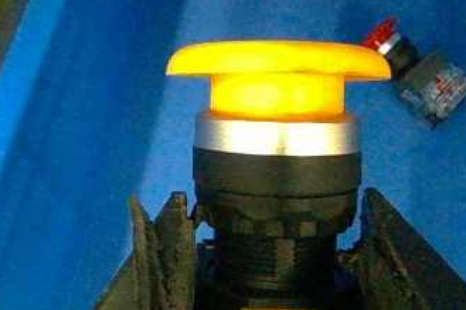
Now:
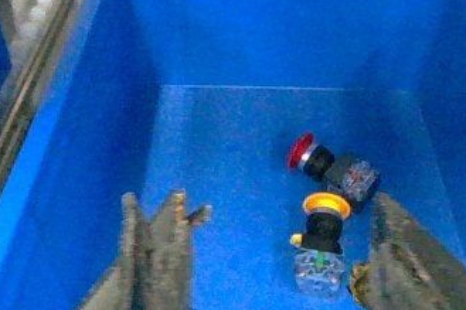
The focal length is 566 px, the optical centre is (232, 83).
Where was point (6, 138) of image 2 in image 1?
out of view
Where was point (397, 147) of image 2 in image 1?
out of view
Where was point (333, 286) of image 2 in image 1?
hidden
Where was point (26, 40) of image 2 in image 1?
out of view
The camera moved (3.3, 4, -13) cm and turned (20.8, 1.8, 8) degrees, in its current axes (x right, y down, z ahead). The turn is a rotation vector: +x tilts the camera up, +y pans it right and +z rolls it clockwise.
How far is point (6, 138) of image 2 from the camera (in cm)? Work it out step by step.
In image 1: out of view, so can't triangulate
Depth by eye ≈ 58.7 cm
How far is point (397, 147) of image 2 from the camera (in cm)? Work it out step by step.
In image 1: out of view, so can't triangulate
Depth by eye ≈ 55.7 cm
